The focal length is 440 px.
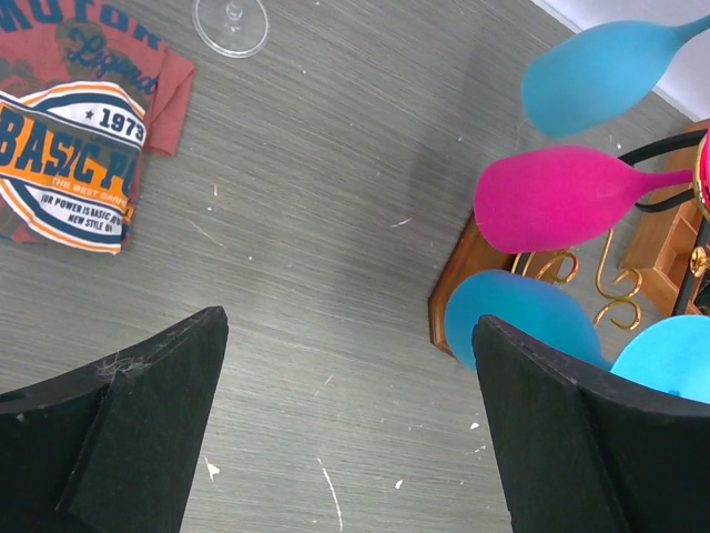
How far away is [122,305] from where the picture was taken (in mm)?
354

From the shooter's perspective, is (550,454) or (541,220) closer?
(550,454)

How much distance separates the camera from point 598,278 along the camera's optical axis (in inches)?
21.80

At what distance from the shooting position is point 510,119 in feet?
1.679

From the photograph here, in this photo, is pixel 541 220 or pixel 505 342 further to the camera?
pixel 541 220

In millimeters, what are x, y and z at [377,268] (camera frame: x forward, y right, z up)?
(443, 23, 1)

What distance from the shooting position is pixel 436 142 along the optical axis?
47.2 cm

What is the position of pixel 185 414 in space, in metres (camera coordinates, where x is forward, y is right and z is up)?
(0.115, -0.045, -0.039)

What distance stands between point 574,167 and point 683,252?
0.452 meters

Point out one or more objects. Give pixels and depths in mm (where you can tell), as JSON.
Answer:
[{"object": "pink glass", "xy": [555, 200]}, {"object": "red shirt", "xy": [78, 122], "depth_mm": 322}]

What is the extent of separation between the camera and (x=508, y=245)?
340mm

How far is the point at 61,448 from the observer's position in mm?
66

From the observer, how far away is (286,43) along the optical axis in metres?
0.411

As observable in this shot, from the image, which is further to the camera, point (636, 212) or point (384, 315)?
point (636, 212)

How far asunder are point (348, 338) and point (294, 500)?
15.9cm

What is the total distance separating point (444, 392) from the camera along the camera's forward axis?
0.470 metres

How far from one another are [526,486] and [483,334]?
47 mm
